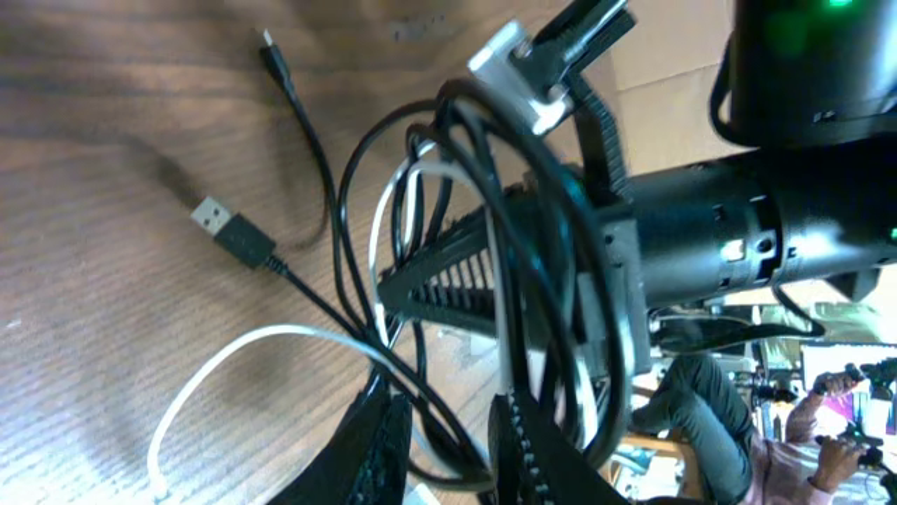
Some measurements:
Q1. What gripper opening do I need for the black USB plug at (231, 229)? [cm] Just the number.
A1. 1.8

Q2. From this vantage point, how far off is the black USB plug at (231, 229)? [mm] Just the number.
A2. 222

